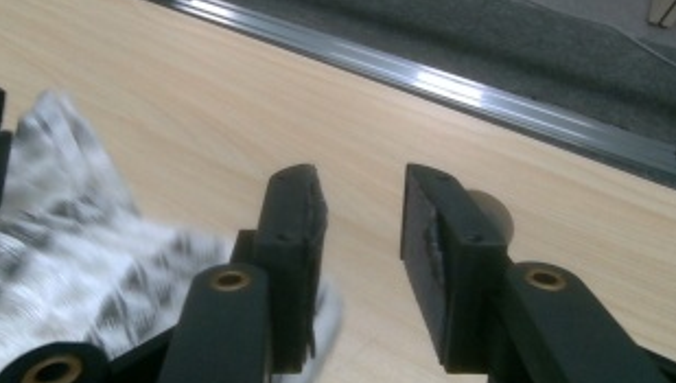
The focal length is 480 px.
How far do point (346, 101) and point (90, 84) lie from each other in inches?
8.08

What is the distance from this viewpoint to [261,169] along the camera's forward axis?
330 millimetres

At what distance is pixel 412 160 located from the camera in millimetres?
336

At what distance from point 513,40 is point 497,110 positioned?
0.275 m

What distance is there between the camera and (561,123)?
3.663ft

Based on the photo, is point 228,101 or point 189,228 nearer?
point 189,228

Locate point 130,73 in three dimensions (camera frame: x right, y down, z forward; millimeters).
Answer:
(-169, -96, 374)

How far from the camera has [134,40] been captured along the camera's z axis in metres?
0.394

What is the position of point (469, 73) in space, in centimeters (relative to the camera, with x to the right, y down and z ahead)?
(33.4, -30.3, 122.0)

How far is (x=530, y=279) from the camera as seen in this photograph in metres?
0.071

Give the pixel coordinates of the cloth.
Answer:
(16,279)

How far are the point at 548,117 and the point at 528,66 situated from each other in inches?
7.20

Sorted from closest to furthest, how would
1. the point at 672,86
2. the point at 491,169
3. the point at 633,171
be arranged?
the point at 491,169 < the point at 633,171 < the point at 672,86

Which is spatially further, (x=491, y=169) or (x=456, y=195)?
(x=491, y=169)

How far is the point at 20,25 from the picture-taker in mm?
400

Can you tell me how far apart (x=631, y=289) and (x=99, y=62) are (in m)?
0.416

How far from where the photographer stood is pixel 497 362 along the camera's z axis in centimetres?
7.5

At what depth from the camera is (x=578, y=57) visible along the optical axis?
49.08 inches
